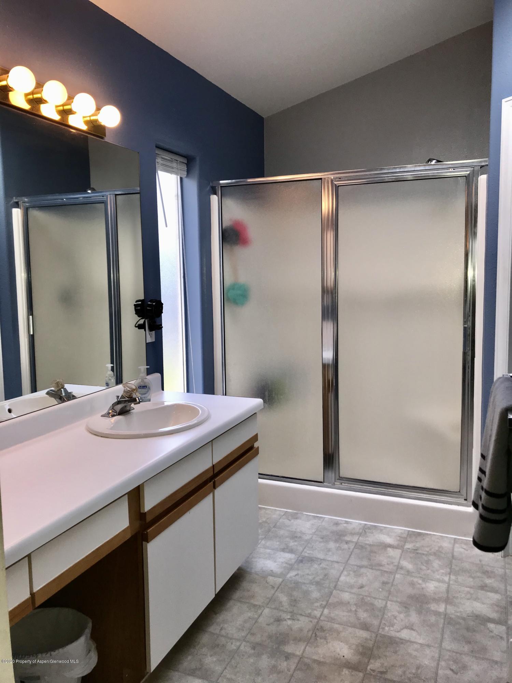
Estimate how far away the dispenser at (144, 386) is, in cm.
259.5
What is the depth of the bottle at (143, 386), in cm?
259.5
